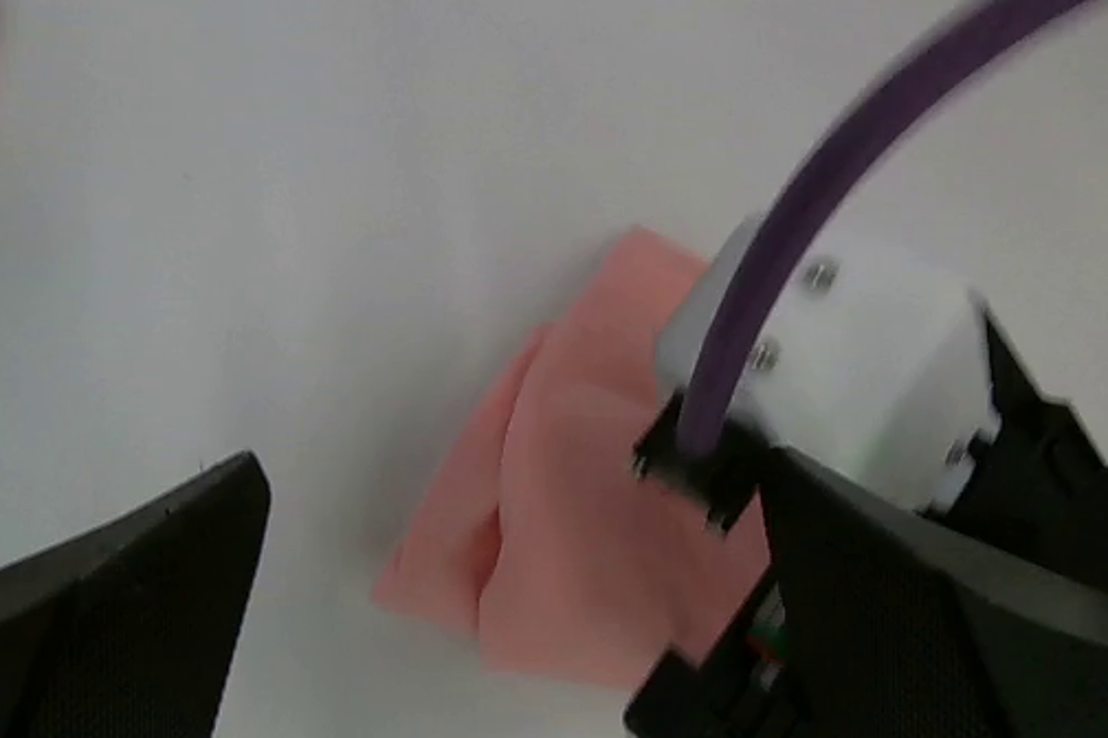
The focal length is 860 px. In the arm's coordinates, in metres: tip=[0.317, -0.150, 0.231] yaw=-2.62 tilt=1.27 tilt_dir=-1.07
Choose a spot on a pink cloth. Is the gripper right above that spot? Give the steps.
Pink cloth: at (581, 569)
Where the gripper would land: (497, 613)
Offset right in the picture ≈ 0.036 m
Offset up in the picture ≈ 0.018 m
Picture right, in the arm's axes = (cos(yaw), sin(yaw)) = (cos(-2.62), sin(-2.62)) = (-0.867, -0.498)
Picture up, in the arm's axes = (-sin(yaw), cos(yaw)) = (0.498, -0.867)
Move = offset right × picture right + offset up × picture up = 0.036 × (-0.867, -0.498) + 0.018 × (0.498, -0.867) = (-0.022, -0.034) m
Goal = tip + move = (0.317, -0.150) + (-0.022, -0.034) = (0.295, -0.184) m
Distance to move = √((-0.022)² + (-0.034)²) = 0.040 m
Lined up (within 0.02 m)? 0.040 ≥ 0.02, so no
